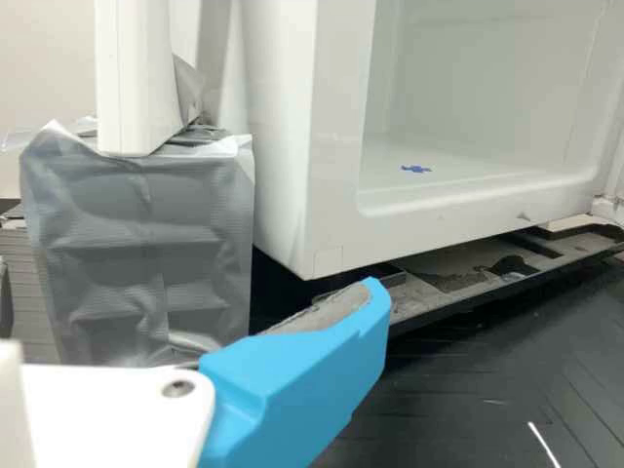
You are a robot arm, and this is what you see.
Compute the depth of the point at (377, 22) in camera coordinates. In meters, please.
0.50 m or so.
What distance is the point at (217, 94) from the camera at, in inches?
That's 11 in.
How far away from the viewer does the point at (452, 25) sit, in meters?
0.45 m from the camera.
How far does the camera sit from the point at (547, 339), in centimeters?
About 26 cm from the camera.
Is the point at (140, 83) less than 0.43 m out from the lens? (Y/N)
Y.
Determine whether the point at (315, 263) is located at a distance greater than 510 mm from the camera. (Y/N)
N.
